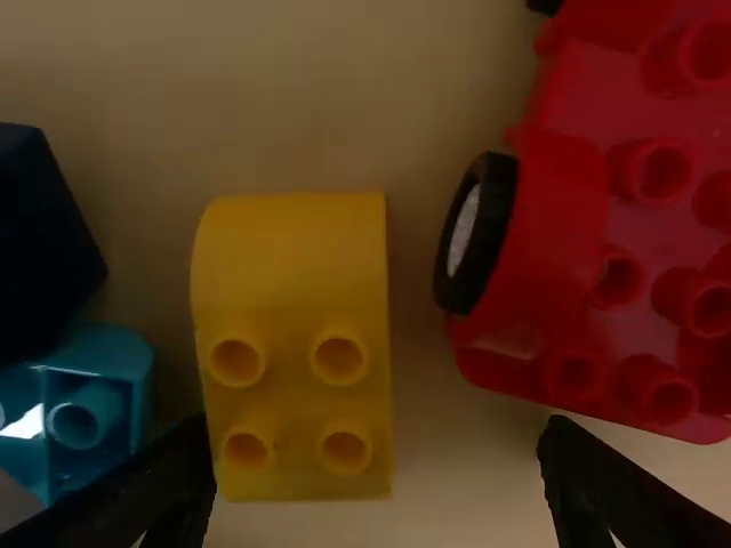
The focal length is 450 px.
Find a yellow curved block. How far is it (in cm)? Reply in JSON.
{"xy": [299, 344], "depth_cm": 7.1}
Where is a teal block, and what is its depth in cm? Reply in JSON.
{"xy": [85, 407], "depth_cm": 7.7}
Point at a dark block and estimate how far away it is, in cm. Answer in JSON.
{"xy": [39, 244], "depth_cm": 7.2}
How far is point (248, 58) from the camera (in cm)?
8.1
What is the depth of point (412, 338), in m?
0.094
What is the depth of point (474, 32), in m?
0.079
